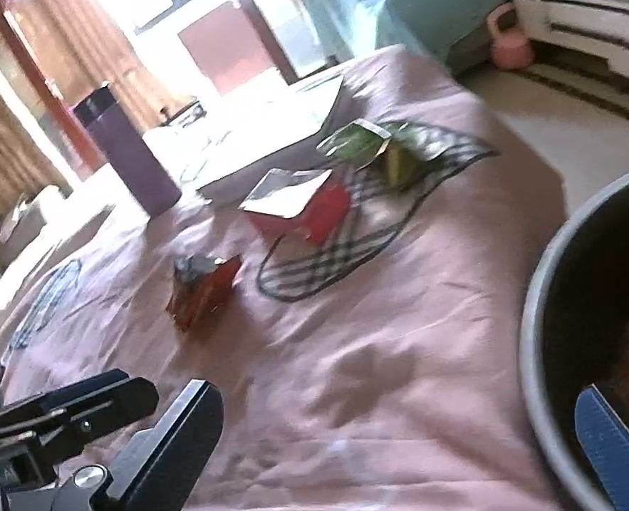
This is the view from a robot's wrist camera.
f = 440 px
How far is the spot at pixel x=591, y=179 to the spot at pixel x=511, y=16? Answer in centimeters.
86.2 centimeters
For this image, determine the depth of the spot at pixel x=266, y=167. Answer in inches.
17.1 inches
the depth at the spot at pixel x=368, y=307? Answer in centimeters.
24.5 centimeters
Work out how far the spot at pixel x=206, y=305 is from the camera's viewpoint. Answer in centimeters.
32.3 centimeters
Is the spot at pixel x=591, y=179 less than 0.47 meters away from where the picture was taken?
nope
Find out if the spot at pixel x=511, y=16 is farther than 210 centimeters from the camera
nope
